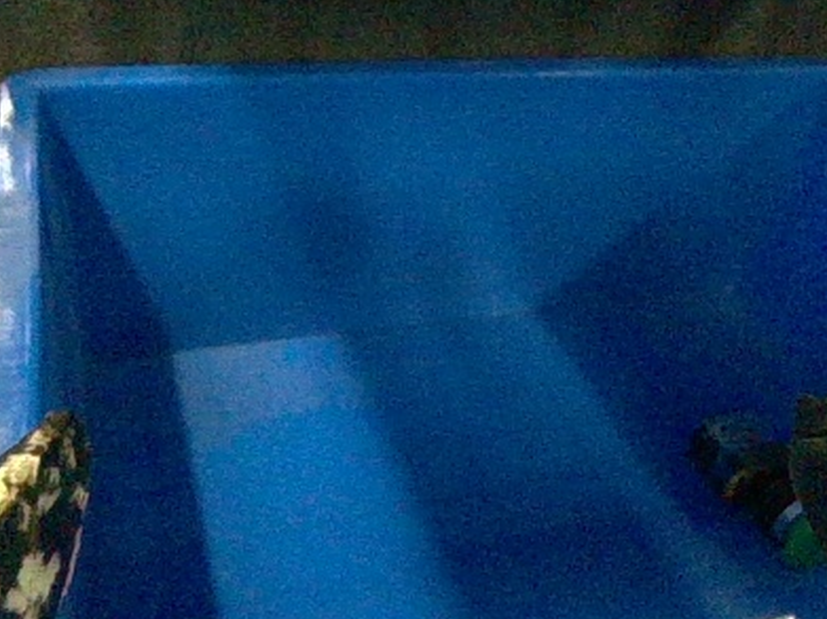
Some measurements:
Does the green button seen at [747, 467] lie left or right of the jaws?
Right
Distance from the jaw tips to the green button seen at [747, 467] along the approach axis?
Around 22.2 centimetres
